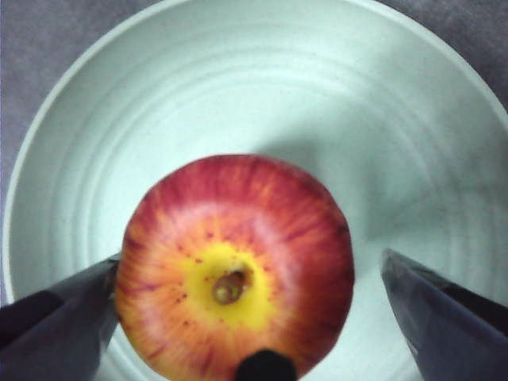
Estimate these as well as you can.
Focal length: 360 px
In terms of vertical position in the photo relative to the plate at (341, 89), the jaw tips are further down.
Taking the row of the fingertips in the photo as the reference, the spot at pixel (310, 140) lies above it.
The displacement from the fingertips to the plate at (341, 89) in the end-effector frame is 3.1 cm right, 5.9 cm up and 2.6 cm forward.
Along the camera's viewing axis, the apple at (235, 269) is 8.9 cm out.
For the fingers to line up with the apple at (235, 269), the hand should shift 0.6 cm left.
